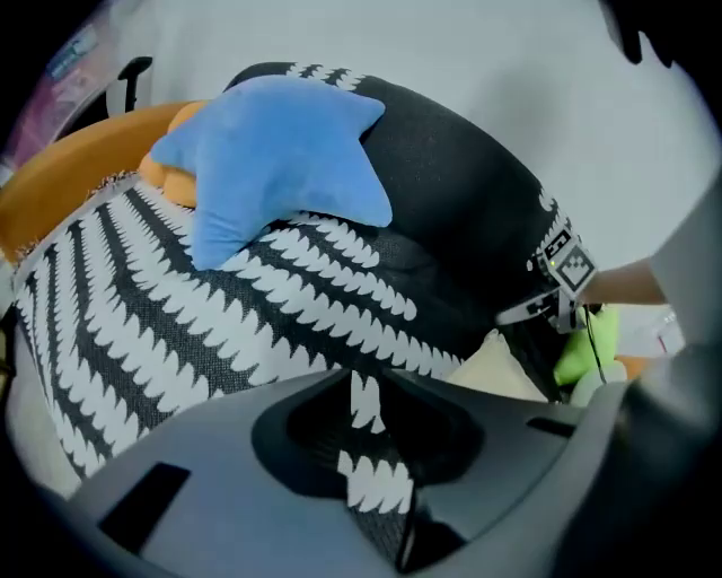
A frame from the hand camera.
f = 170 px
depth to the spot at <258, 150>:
12.1 cm
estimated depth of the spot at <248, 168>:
12.4 cm
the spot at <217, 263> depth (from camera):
13.7 cm
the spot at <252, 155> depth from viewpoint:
11.9 cm
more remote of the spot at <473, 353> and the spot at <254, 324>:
the spot at <473, 353>
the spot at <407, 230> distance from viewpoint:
31.6 cm
